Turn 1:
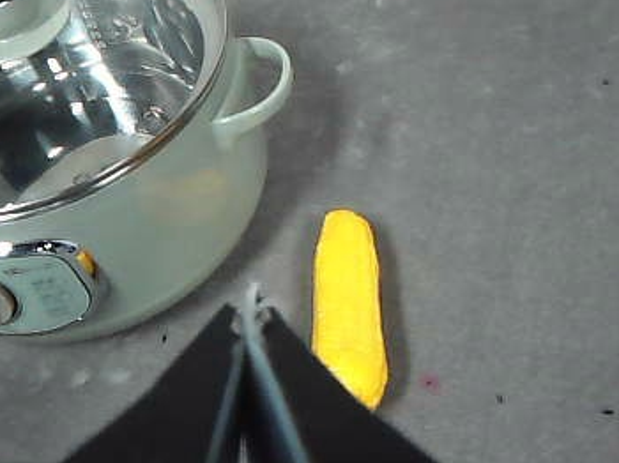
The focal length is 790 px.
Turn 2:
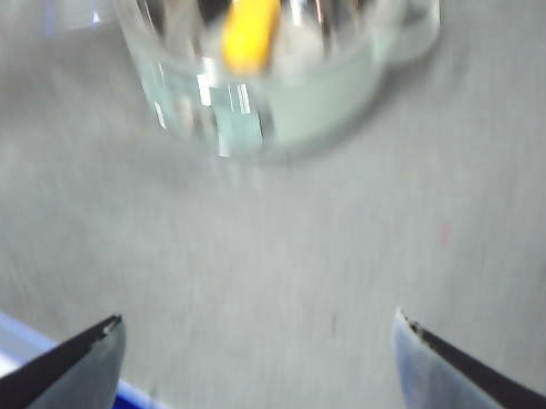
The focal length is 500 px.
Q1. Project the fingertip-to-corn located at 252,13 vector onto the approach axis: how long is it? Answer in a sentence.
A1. In the pointing direction, the distance still to close between the jaws and the corn located at 252,13 is 392 mm.

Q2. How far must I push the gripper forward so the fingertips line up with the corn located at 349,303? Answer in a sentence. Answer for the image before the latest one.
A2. Projected onto the approach axis, the distance from the fingertips to the corn located at 349,303 comes to 274 mm.

